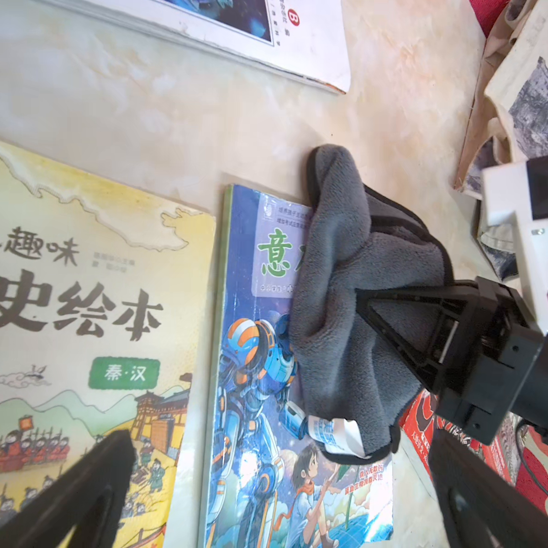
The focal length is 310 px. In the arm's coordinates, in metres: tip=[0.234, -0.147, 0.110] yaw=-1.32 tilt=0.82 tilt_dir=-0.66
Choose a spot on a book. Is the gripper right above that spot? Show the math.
Book: pixel (28, 275)
Spot straight below the gripper: (169, 367)
Offset right in the picture ≈ -0.059 m
Offset up in the picture ≈ 0.048 m
Picture right, in the arm's axes = (cos(yaw), sin(yaw)) = (cos(-1.32), sin(-1.32)) = (0.248, -0.969)
Picture up, in the arm's axes = (-sin(yaw), cos(yaw)) = (0.969, 0.248)
Move = offset right × picture right + offset up × picture up = -0.059 × (0.248, -0.969) + 0.048 × (0.969, 0.248) = (0.032, 0.069) m
Target = tip + move = (0.234, -0.147) + (0.032, 0.069) = (0.266, -0.078) m
Distance to move = √(0.032² + 0.069²) = 0.076 m
Lined up (within 0.02 m)? 0.076 ≥ 0.02, so no
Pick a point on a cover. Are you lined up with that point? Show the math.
Cover: pixel (284, 37)
Spot straight below the gripper: (169, 367)
Offset right in the picture ≈ 0.078 m
Offset up in the picture ≈ 0.201 m
Picture right, in the arm's axes = (cos(yaw), sin(yaw)) = (cos(-1.32), sin(-1.32)) = (0.248, -0.969)
Picture up, in the arm's axes = (-sin(yaw), cos(yaw)) = (0.969, 0.248)
Move = offset right × picture right + offset up × picture up = 0.078 × (0.248, -0.969) + 0.201 × (0.969, 0.248) = (0.214, -0.026) m
Target = tip + move = (0.234, -0.147) + (0.214, -0.026) = (0.448, -0.173) m
Distance to move = √(0.214² + (-0.026)²) = 0.216 m
Lined up (within 0.02 m)? 0.216 ≥ 0.02, so no
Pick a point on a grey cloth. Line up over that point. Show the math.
Grey cloth: pixel (370, 246)
Spot straight below the gripper: (169, 367)
Offset right in the picture ≈ 0.125 m
Offset up in the picture ≈ 0.064 m
Picture right, in the arm's axes = (cos(yaw), sin(yaw)) = (cos(-1.32), sin(-1.32)) = (0.248, -0.969)
Picture up, in the arm's axes = (-sin(yaw), cos(yaw)) = (0.969, 0.248)
Move = offset right × picture right + offset up × picture up = 0.125 × (0.248, -0.969) + 0.064 × (0.969, 0.248) = (0.093, -0.105) m
Target = tip + move = (0.234, -0.147) + (0.093, -0.105) = (0.327, -0.252) m
Distance to move = √(0.093² + (-0.105)²) = 0.140 m
Lined up to begin with (within 0.02 m)? 0.140 ≥ 0.02, so no
